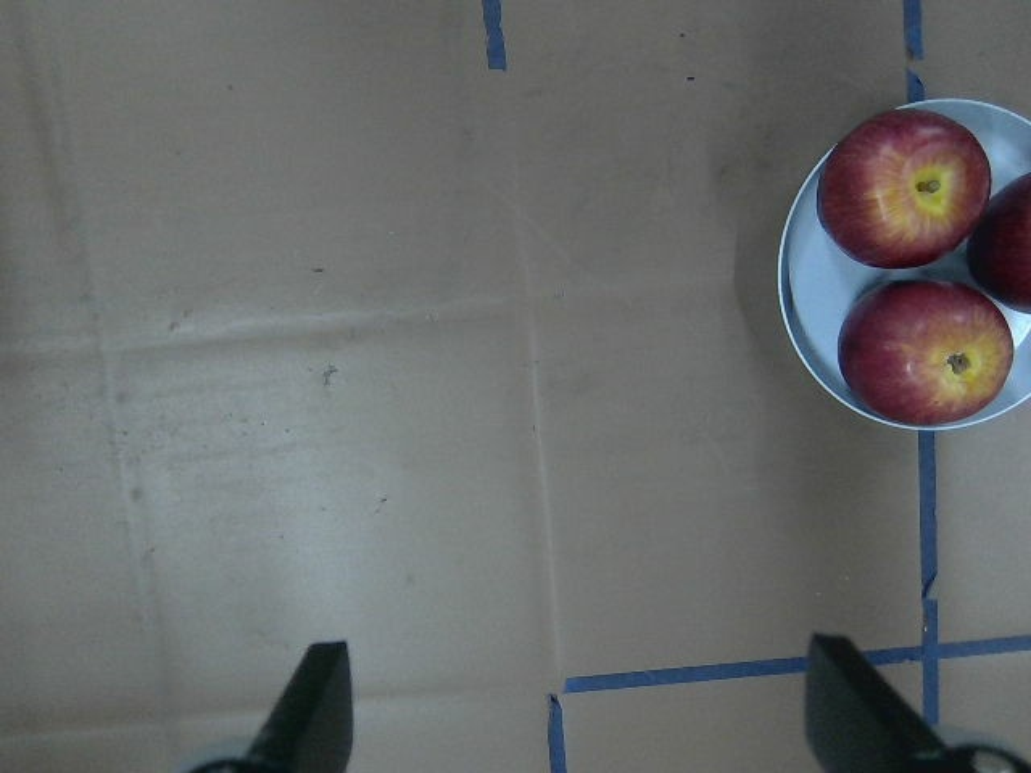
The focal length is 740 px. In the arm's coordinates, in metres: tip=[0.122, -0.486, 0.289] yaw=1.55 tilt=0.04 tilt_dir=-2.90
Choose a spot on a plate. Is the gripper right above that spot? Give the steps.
Plate: pixel (822, 281)
Where the gripper would land: (545, 455)
Offset right in the picture ≈ 0.161 m
Offset up in the picture ≈ 0.100 m
Picture right, in the arm's axes = (cos(yaw), sin(yaw)) = (cos(1.55), sin(1.55)) = (0.021, 1.000)
Picture up, in the arm's axes = (-sin(yaw), cos(yaw)) = (-1.000, 0.021)
Move = offset right × picture right + offset up × picture up = 0.161 × (0.021, 1.000) + 0.100 × (-1.000, 0.021) = (-0.097, 0.163) m
New position = tip + move = (0.122, -0.486) + (-0.097, 0.163) = (0.025, -0.323) m
Distance to move = √((-0.097)² + 0.163²) = 0.190 m
Lined up (within 0.02 m)? 0.190 ≥ 0.02, so no
